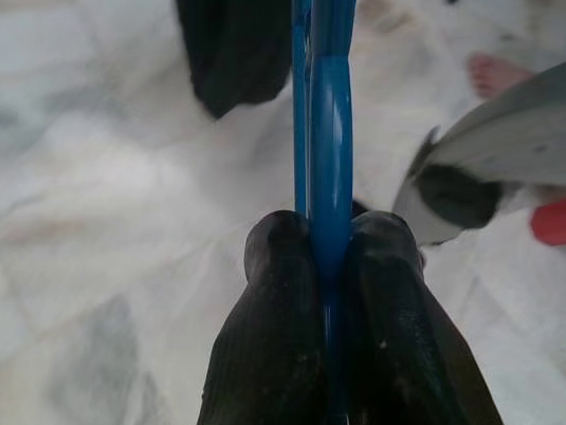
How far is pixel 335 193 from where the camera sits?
8.1 cm

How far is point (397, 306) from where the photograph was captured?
64 mm

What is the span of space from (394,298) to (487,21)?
99.0 cm

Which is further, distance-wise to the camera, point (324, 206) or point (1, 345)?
point (1, 345)

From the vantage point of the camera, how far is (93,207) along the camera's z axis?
2.180ft

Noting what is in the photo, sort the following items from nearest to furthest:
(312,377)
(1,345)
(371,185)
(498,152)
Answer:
(312,377), (498,152), (1,345), (371,185)

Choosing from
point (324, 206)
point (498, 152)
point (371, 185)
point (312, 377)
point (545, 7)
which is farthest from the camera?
point (545, 7)

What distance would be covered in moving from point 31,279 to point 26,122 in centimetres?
25.1

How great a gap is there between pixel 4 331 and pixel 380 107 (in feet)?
2.353

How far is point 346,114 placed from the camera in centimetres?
8.1

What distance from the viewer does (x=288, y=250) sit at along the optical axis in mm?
77

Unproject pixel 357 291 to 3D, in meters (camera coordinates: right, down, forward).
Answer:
(0.012, 0.013, 0.071)

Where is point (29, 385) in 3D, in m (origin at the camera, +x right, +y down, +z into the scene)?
(-0.357, 0.244, 0.602)

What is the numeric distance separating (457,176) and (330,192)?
0.309 m

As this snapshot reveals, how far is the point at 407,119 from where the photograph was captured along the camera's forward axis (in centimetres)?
81.4

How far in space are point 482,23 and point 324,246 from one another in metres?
0.970

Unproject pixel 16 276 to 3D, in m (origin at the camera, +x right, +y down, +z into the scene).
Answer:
(-0.388, 0.093, 0.626)

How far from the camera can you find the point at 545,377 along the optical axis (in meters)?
0.774

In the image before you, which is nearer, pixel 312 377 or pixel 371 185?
pixel 312 377

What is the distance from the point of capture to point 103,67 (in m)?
0.734

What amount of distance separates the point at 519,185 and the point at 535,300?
0.592 meters

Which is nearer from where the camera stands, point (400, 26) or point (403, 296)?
point (403, 296)

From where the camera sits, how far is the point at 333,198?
0.081m
